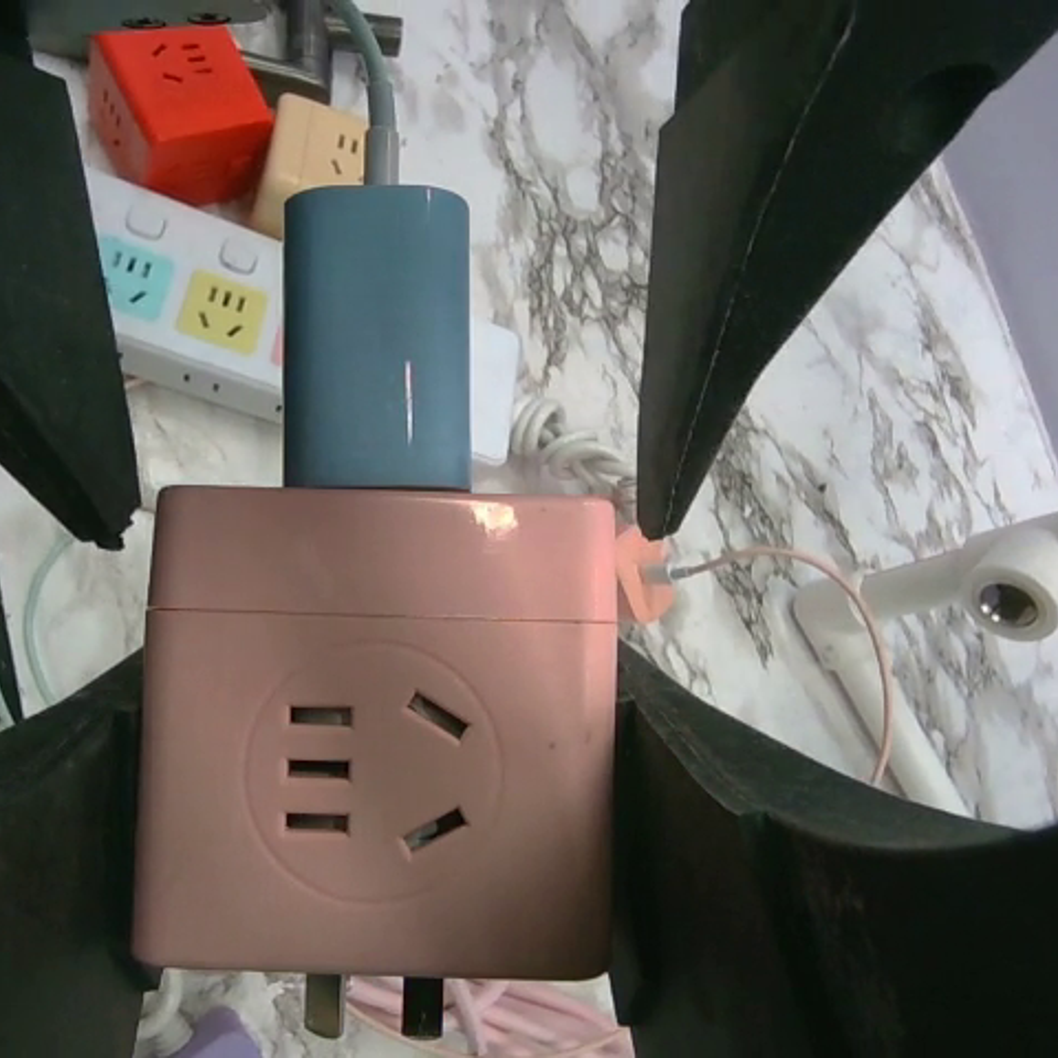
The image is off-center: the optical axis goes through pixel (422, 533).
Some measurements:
Prompt: Assuming the axes x right, y down, z forward, what is the location of the red adapter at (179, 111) in metres relative to the camera?
Response: (-0.103, -0.178, 0.363)

Prompt: Assuming the axes x right, y down, z forward, what is the location of the pink cube socket in metres relative to the camera?
Response: (-0.005, 0.016, 0.104)

